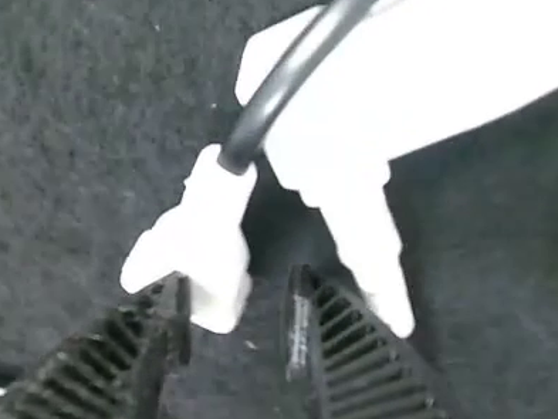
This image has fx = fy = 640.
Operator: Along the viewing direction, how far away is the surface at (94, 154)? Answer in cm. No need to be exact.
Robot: 12 centimeters
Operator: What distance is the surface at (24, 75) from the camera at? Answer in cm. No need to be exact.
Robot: 12 centimeters
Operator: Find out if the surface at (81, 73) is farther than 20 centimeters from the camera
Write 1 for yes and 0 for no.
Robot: 0
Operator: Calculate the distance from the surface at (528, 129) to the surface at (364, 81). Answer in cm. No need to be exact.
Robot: 4 centimeters
